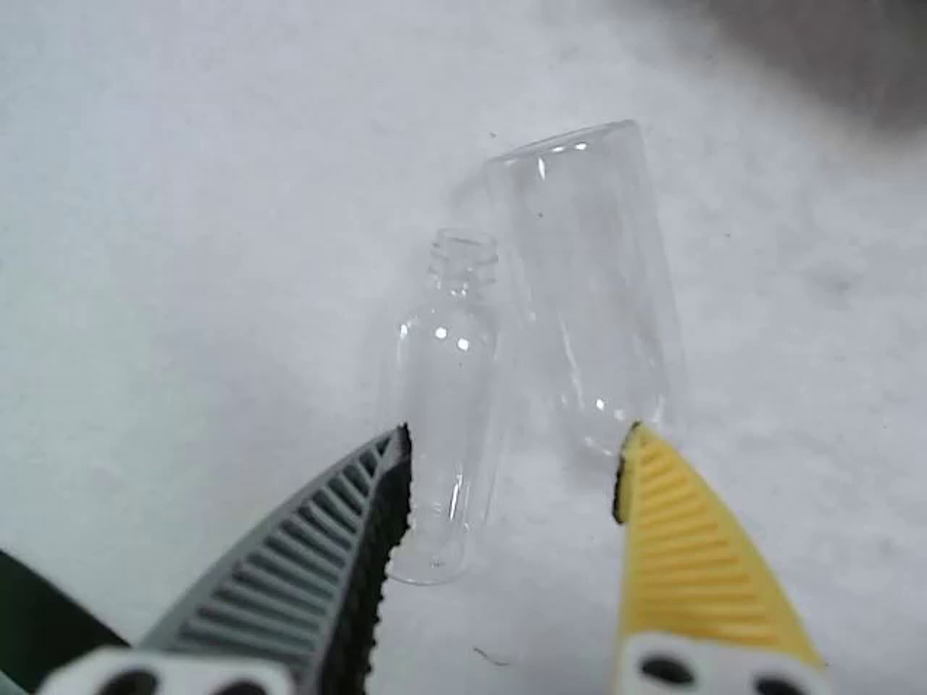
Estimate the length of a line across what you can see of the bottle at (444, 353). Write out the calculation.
Actual span ≈ 13.4 cm
Edges: (444, 230), (444, 581)
Apparent span = 581 - 230 = 351 px
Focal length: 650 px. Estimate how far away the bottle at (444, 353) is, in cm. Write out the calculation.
Distance from the camera = focal length × actual span / apparent span = 650 × 13.4 / 351 = 24.8 cm
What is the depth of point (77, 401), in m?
0.272
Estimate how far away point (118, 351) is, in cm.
26.1
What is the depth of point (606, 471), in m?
0.225
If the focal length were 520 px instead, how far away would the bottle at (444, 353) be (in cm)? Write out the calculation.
Distance from the camera = focal length × actual span / apparent span = 520 × 13.4 / 351 = 19.9 cm
